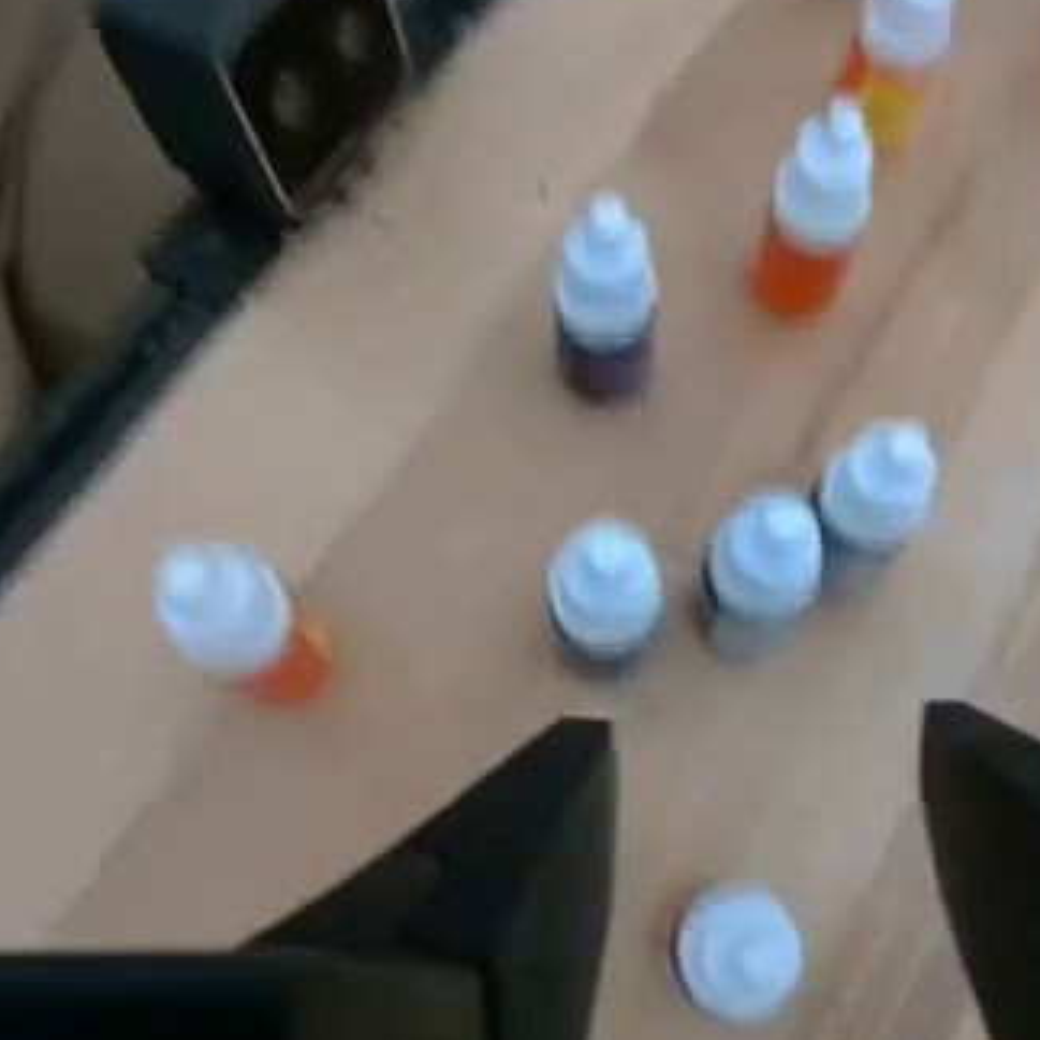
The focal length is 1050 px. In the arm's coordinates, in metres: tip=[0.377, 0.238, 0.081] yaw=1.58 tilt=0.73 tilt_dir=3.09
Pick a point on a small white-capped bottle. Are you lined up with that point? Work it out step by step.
Small white-capped bottle: at (606, 600)
Spot straight below the gripper: (705, 835)
Error right in the image ≈ -0.018 m
Error up in the image ≈ 0.029 m
Image right, in the arm's axes = (cos(yaw), sin(yaw)) = (cos(1.58), sin(1.58)) = (-0.009, 1.000)
Image up, in the arm's axes = (-sin(yaw), cos(yaw)) = (-1.000, -0.009)
Move = error right × image right + error up × image up = -0.018 × (-0.009, 1.000) + 0.029 × (-1.000, -0.009) = (-0.029, -0.018) m
Target = tip + move = (0.377, 0.238) + (-0.029, -0.018) = (0.348, 0.220) m
Distance to move = √((-0.029)² + (-0.018)²) = 0.034 m
Lined up (within 0.02 m)? 0.034 ≥ 0.02, so no
